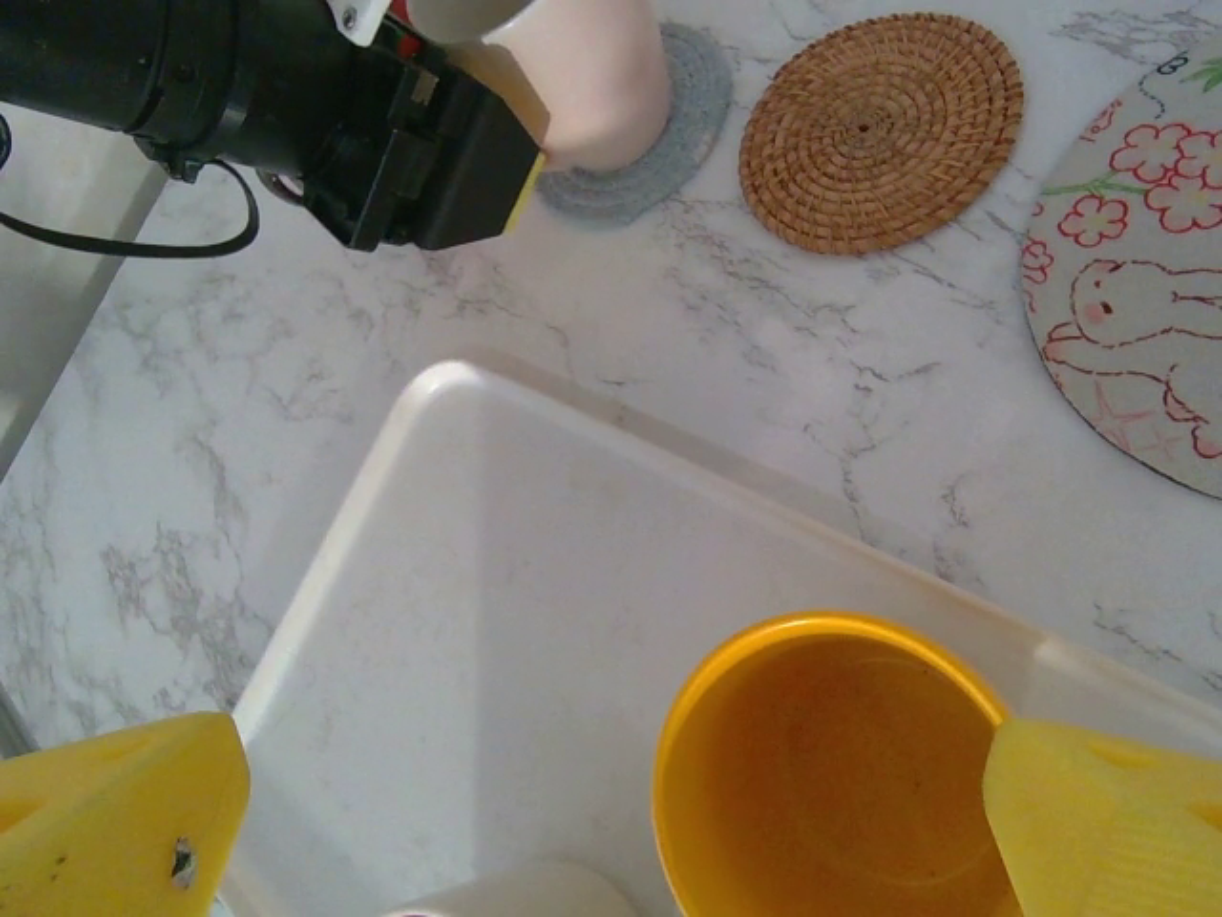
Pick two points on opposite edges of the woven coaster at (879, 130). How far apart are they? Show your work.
Real size ≈ 10.9 cm
Opposite edges: (737, 162), (1023, 105)
Size in pixels = sqrt((1023 - 737)^2 + (162 - 105)^2) = 292 px
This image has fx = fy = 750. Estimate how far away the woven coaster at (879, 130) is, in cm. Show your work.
Depth = focal length * real size / size in pixels = 750 * 10.9 / 292 = 28.0 cm
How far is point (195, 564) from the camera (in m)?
0.427
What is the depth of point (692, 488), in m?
0.295
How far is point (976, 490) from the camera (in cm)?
24.9
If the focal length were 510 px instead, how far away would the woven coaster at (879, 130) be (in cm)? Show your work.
Depth = focal length * real size / size in pixels = 510 * 10.9 / 292 = 19.0 cm
